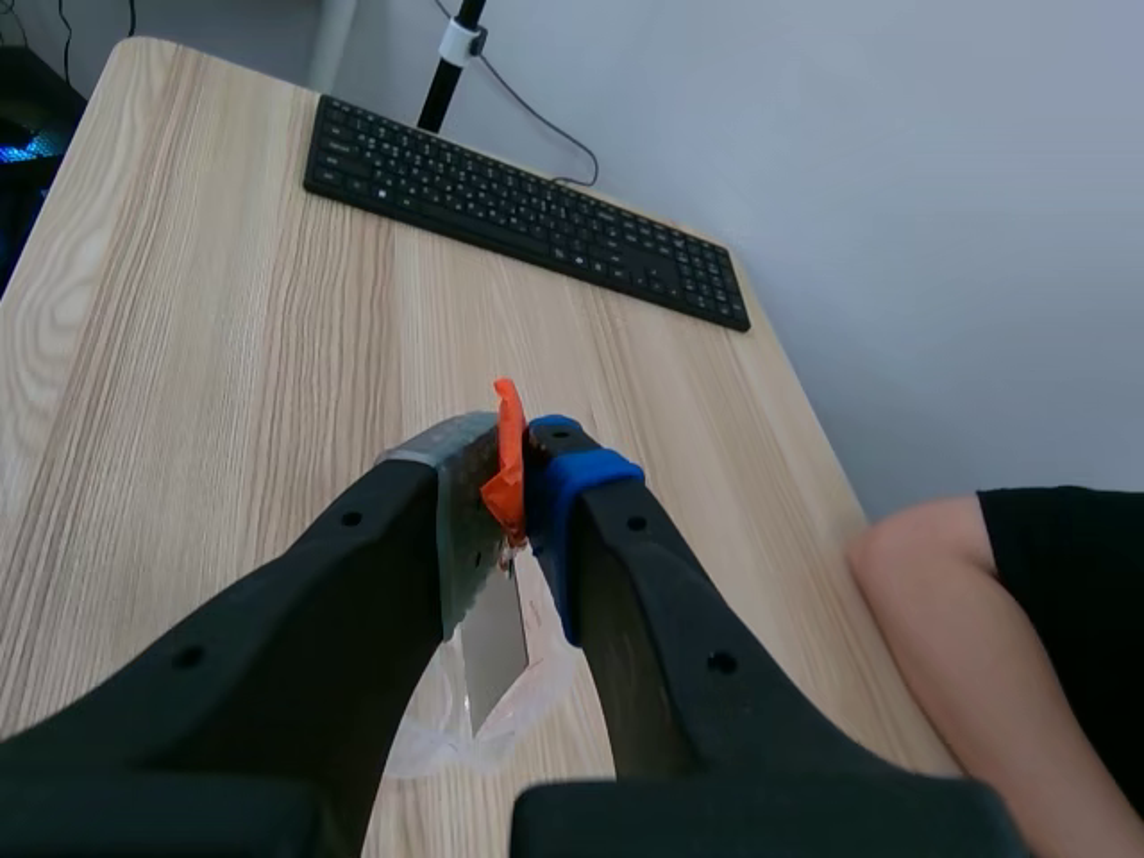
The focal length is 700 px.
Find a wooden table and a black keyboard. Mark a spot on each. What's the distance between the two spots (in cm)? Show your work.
Wooden table: at (213, 378), depth ≈ 37.2 cm
Black keyboard: at (528, 213), depth ≈ 60.1 cm
Difference across the image ≈ 21.7 cm
Depth difference = 60.1 − 37.2 = 22.9 cm
Straight-line distance = √(difference across the image² + depth difference²) = √(21.7² + 22.9²) = 31.5 cm
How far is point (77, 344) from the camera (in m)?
0.348
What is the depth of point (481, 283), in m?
0.537
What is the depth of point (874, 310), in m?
0.754
